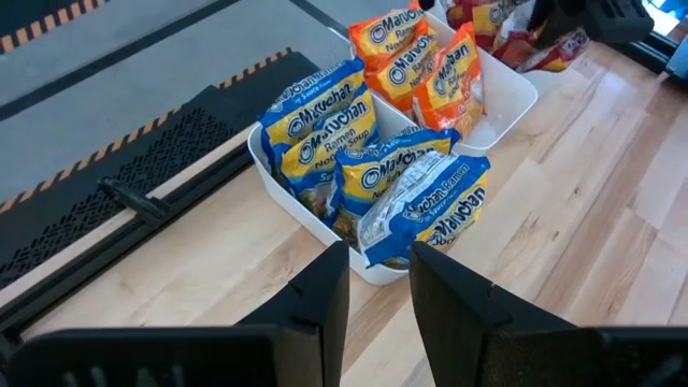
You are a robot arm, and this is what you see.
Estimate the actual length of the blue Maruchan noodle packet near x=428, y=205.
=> 13.9 centimetres
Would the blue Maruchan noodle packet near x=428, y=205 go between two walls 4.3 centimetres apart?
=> nope
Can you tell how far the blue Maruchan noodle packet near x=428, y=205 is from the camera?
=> 28.0 centimetres
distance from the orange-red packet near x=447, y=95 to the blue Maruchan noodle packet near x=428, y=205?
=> 15.8 centimetres
